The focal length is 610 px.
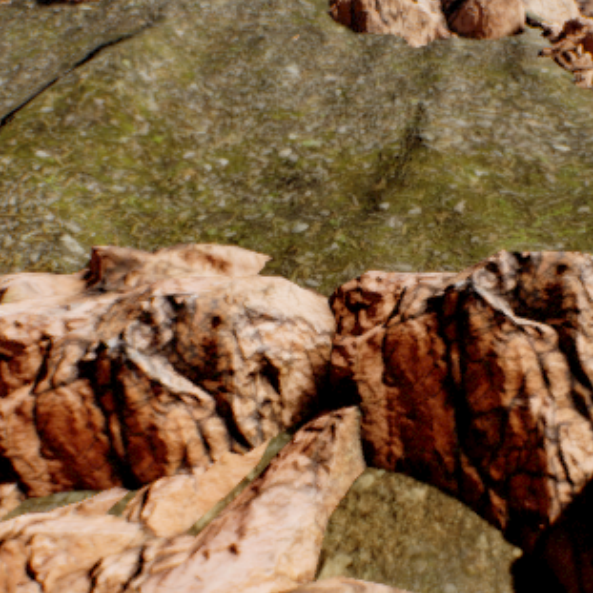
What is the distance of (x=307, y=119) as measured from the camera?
62346 mm

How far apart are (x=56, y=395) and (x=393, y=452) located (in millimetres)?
15335

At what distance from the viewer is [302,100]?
65976 mm

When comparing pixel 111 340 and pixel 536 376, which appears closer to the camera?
pixel 536 376

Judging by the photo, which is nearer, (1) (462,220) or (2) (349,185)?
(1) (462,220)

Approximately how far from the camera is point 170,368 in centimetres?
2992

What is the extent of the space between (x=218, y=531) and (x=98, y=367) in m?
9.61

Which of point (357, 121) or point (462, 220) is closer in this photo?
point (462, 220)

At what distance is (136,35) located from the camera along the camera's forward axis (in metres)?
78.3

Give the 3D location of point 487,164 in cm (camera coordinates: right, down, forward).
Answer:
(1588, -1095, 4915)

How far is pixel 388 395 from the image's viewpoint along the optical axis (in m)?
26.9

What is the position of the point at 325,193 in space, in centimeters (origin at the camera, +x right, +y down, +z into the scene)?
(258, -839, 5079)

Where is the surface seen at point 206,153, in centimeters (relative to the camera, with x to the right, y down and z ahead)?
(-784, -1318, 5980)

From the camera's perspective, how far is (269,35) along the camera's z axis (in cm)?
7787

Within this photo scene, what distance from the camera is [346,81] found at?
6768 centimetres

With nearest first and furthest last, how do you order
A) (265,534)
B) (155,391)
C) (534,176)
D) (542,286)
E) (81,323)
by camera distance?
(265,534), (542,286), (155,391), (81,323), (534,176)

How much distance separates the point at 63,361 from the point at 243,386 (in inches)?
322

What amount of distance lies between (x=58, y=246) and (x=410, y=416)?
31.5 meters

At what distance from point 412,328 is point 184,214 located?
2975 centimetres

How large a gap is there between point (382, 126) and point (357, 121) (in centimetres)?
308

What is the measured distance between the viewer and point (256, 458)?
2842cm

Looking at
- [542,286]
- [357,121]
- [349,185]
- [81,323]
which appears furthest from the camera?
[357,121]

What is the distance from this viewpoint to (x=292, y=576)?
70.2ft
